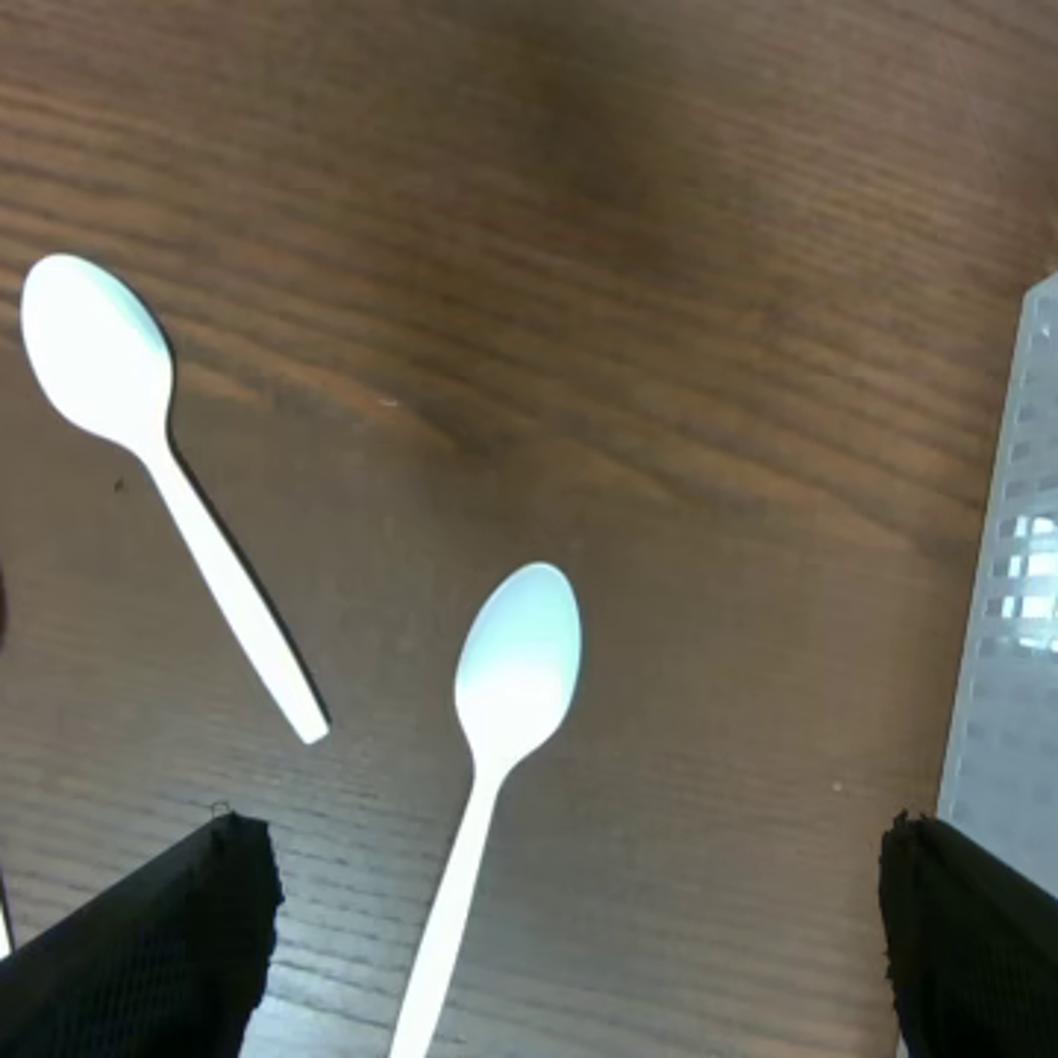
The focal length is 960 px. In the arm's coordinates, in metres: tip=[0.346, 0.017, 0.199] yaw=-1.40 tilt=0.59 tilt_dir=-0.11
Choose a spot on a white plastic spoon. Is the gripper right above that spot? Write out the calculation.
White plastic spoon: pixel (518, 665)
Spot straight below the gripper: (445, 706)
Error right in the image: about 0.022 m
Error up in the image: about 0.012 m
Image right, in the arm's axes = (cos(yaw), sin(yaw)) = (cos(-1.40), sin(-1.40)) = (0.170, -0.985)
Image up, in the arm's axes = (-sin(yaw), cos(yaw)) = (0.985, 0.170)
Move = error right * image right + error up * image up = 0.022 * (0.170, -0.985) + 0.012 * (0.985, 0.170) = (0.016, -0.020) m
Goal = tip + move = (0.346, 0.017) + (0.016, -0.020) = (0.362, -0.003) m
Length of the move = sqrt(0.016^2 + (-0.020)^2) = 0.026 m
Lined up (within 0.02 m)? 0.026 >= 0.02, so no
